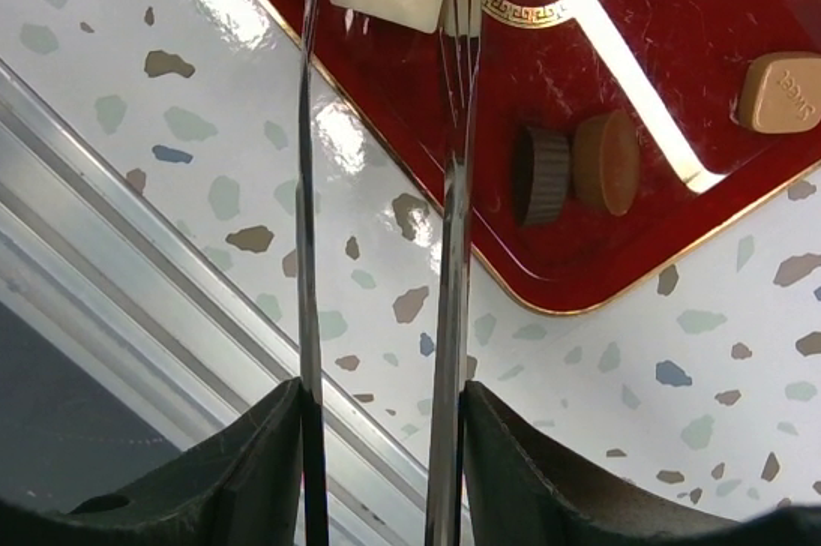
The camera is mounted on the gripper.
Which object has less sideways clearance from the picture's right border, the long metal tweezers at column 461, row 23 or the chocolate at column 605, row 141? the chocolate
To centre the chocolate at column 605, row 141 in the frame, would a right or left pan of the camera help? right
